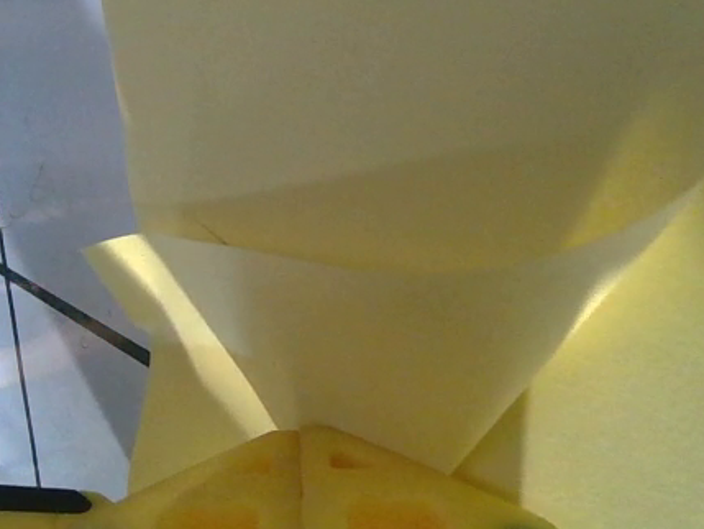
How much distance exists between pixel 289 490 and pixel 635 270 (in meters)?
0.04

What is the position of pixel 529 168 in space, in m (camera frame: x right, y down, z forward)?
(0.017, -0.009, 0.063)

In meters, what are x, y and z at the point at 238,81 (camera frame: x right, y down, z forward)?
(-0.016, -0.026, 0.089)

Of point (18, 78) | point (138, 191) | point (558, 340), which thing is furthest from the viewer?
point (18, 78)

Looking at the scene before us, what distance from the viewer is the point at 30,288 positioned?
165mm

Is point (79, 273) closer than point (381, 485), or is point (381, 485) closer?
point (381, 485)

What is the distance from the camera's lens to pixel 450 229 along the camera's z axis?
71 mm

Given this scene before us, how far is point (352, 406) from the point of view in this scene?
0.286 feet

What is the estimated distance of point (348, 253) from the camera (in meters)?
0.08

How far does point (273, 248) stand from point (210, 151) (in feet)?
0.06

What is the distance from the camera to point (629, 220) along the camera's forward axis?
0.190 feet

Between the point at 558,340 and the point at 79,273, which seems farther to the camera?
the point at 79,273

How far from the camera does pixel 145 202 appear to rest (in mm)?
113

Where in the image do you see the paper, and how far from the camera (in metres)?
(450,73), 0.066 metres

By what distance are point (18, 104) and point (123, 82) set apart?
52mm

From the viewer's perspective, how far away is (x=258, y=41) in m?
0.08

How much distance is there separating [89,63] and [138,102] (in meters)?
0.02

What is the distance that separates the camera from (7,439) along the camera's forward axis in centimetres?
21.4
